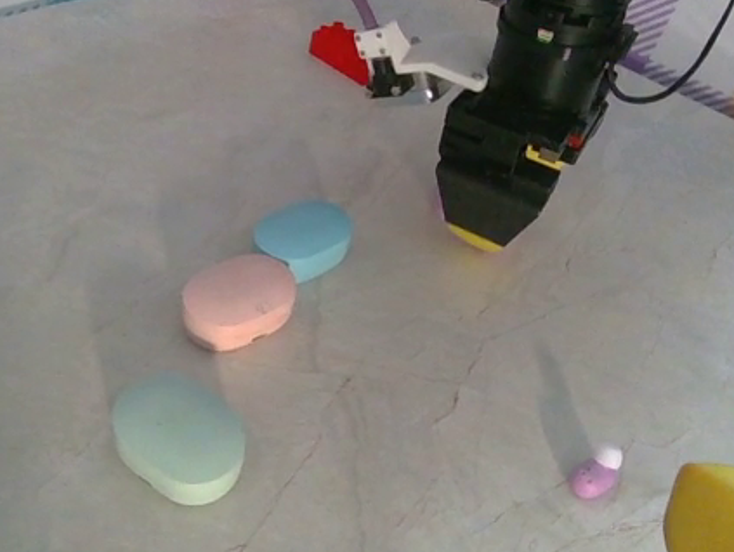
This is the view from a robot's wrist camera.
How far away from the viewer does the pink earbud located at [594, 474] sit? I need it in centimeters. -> About 31.3 cm.
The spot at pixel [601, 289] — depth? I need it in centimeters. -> About 42.5 cm.
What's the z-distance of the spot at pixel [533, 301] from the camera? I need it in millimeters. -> About 405 mm.
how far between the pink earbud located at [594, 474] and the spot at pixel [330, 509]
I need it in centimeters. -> About 11.9 cm.
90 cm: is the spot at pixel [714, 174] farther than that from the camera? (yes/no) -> No.
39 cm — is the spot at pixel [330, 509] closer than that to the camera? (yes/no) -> Yes.
